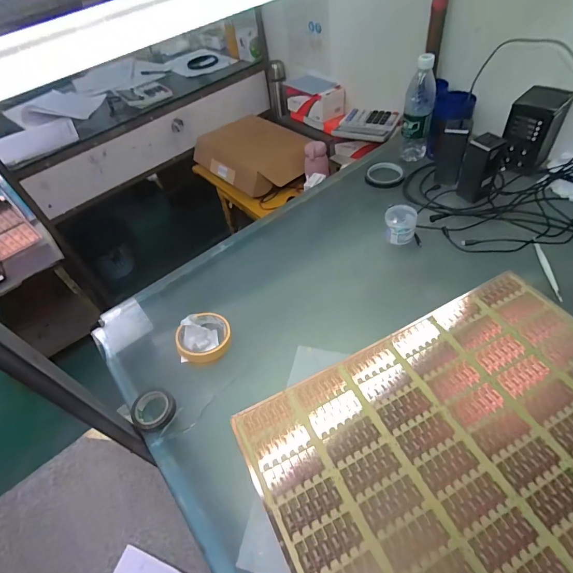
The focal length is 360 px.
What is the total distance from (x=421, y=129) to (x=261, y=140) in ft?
1.79

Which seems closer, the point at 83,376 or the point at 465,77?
the point at 465,77

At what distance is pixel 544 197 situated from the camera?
0.71 m

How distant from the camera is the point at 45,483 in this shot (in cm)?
73.1

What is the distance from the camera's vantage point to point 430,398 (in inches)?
20.28

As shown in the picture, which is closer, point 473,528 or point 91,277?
point 473,528

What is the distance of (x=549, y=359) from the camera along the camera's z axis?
0.52m

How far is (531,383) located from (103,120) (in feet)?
4.33

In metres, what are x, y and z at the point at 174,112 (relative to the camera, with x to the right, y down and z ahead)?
(-0.376, -0.588, 1.222)

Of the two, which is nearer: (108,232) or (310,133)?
(310,133)

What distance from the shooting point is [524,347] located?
1.769 feet

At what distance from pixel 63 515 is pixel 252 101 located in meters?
1.33

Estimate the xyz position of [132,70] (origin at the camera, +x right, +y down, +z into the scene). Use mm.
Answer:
(-596, -837, 1406)

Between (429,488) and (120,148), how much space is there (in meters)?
1.24

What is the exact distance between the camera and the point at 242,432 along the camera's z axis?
508 mm

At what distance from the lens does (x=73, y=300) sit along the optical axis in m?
1.32

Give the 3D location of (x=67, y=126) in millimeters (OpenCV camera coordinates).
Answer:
(-693, -507, 1147)

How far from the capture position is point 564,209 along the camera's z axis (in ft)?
2.25

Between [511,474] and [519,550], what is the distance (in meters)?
0.08

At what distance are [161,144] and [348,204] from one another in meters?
0.79

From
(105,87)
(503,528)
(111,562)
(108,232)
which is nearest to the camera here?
(503,528)

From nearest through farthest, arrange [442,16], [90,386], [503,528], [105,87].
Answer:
[503,528], [442,16], [90,386], [105,87]

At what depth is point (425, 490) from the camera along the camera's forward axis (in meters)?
0.44
